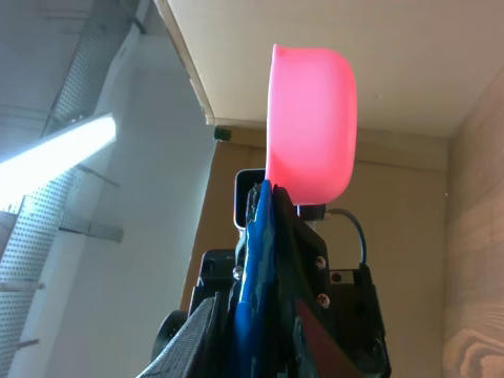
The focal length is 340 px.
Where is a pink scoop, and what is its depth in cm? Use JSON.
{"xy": [312, 119], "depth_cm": 13.7}
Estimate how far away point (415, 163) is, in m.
1.04
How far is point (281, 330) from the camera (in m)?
0.09
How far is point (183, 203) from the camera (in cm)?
228.4
